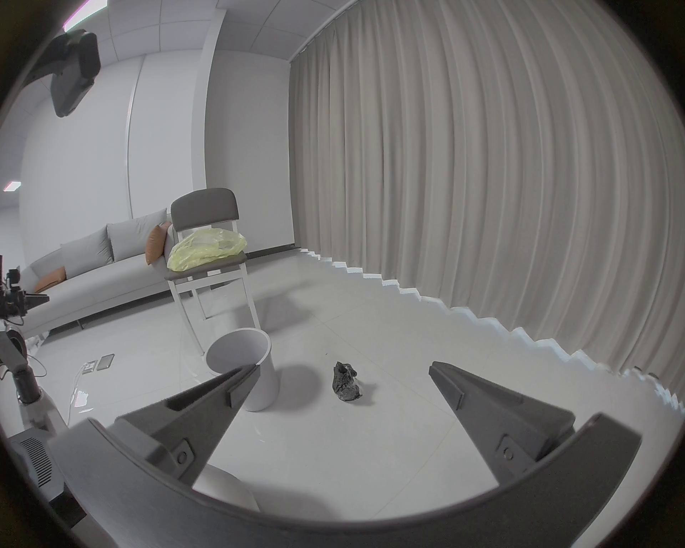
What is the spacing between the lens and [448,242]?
41.07 inches

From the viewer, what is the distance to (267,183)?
7.138 ft

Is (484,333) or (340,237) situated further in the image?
(340,237)

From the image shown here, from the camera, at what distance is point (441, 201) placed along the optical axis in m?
0.988

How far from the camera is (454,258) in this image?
1.008 m

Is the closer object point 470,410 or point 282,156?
point 470,410

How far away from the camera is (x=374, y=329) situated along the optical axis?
38.36 inches

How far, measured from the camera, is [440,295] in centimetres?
118.2

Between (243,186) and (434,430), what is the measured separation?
2708 millimetres

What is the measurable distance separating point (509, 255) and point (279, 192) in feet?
8.267

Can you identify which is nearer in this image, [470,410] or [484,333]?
[470,410]

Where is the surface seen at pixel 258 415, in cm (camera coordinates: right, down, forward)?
(-29.6, 49.5, 51.9)

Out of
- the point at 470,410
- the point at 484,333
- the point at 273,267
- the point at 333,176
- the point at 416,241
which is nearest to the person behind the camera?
the point at 470,410

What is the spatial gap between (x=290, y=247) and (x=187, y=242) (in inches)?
78.82

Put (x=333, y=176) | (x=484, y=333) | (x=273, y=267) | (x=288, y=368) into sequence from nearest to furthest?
(x=288, y=368) < (x=484, y=333) < (x=333, y=176) < (x=273, y=267)

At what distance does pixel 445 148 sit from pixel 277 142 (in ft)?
7.101

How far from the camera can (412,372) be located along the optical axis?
69.3 cm

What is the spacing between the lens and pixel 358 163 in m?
1.453

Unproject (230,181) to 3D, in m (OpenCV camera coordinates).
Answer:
(-1.363, -1.130, 1.895)

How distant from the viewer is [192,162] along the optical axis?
1.093 m

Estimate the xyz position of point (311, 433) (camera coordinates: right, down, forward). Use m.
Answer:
(-0.096, 0.508, 0.473)

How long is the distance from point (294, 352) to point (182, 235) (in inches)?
36.58

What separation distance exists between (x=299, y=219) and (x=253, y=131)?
1.339m
